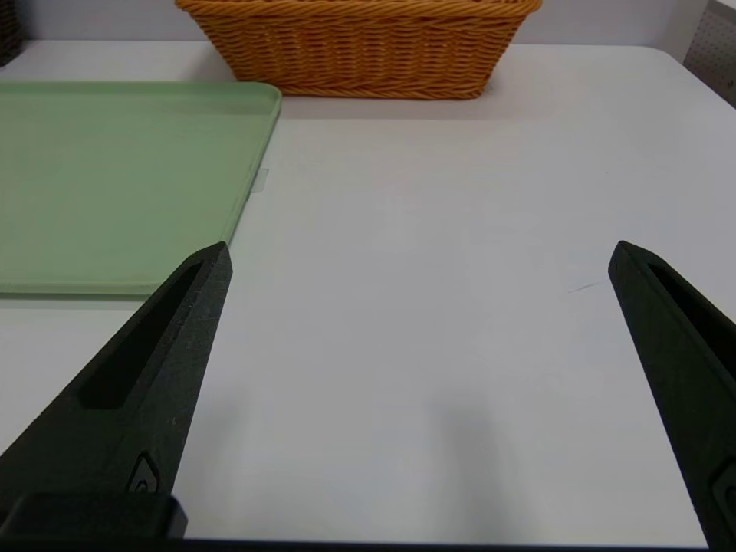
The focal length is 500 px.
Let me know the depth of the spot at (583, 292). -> Somewhere near 26.6cm.
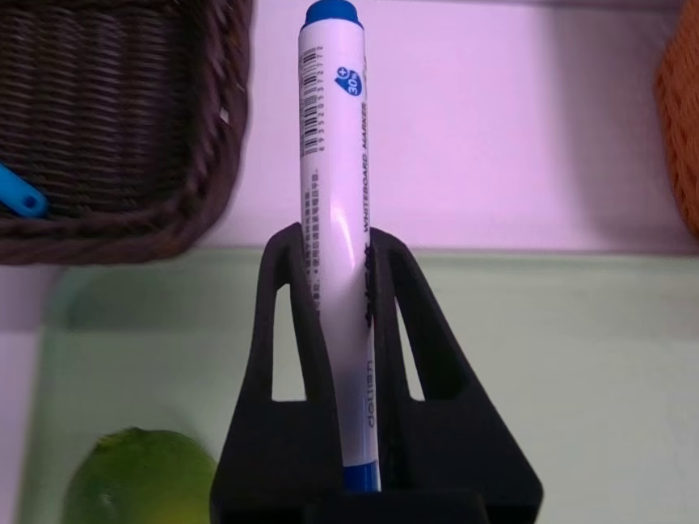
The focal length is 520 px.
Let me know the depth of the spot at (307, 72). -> Somewhere near 13.1cm.
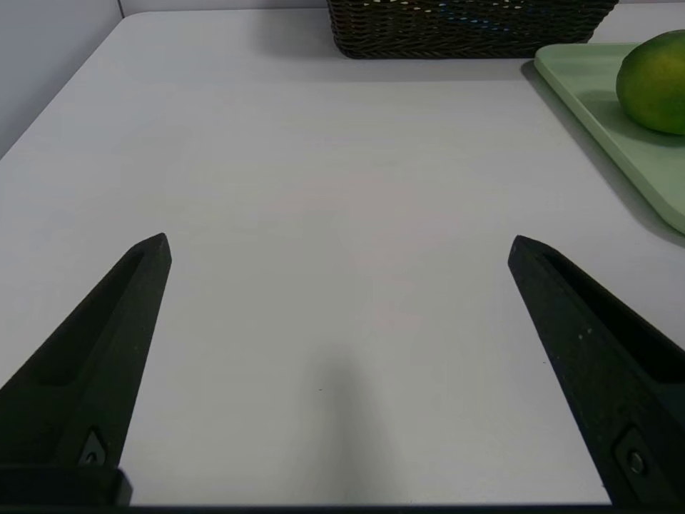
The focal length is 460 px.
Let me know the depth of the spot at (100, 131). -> Somewhere near 34.2cm.
